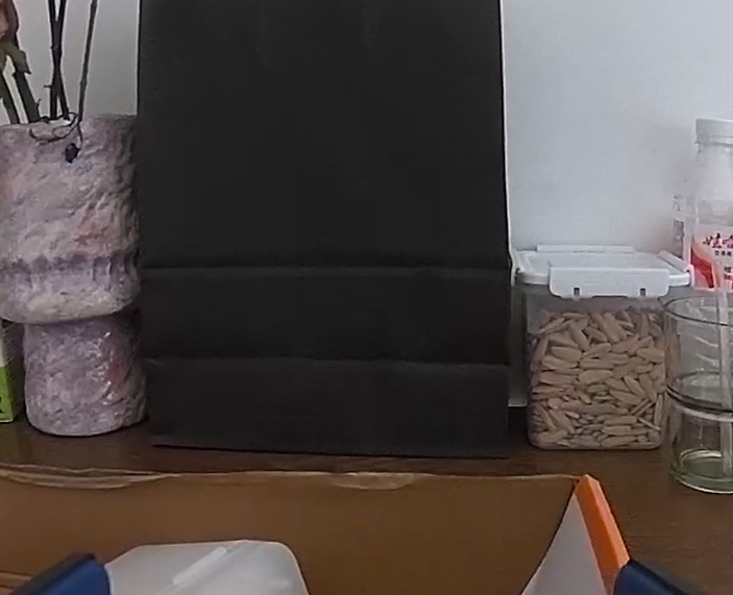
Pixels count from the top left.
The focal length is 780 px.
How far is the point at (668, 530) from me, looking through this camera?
39.3 centimeters
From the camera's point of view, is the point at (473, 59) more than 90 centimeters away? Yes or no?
No
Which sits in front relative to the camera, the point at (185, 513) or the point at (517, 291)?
The point at (185, 513)
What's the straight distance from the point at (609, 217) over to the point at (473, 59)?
19.0 centimeters
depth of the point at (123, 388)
58.3 centimeters
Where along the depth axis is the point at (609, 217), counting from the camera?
58.0 centimeters
